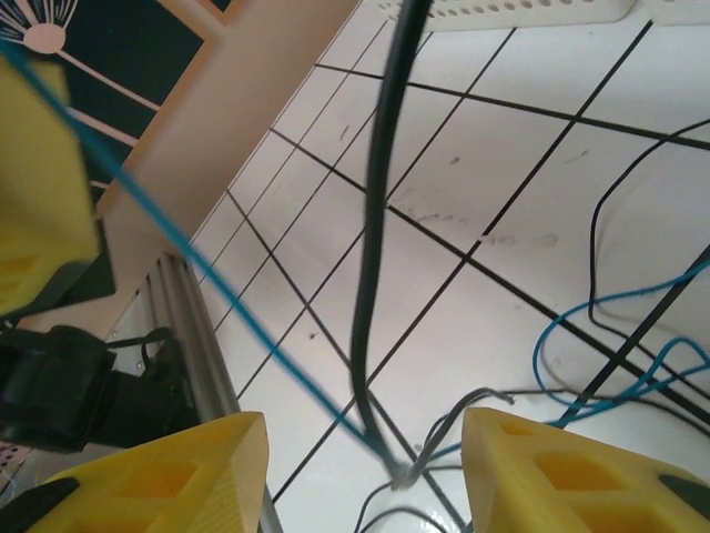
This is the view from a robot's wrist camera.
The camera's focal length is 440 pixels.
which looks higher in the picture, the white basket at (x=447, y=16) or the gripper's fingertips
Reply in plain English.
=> In the picture, the white basket at (x=447, y=16) appears higher than the gripper's fingertips.
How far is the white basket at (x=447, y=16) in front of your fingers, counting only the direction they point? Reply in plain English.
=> Estimated 337 mm.
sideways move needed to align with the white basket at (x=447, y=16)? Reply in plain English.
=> Just about 71 mm to the right.
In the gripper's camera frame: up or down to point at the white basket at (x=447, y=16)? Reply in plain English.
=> In the picture, up.
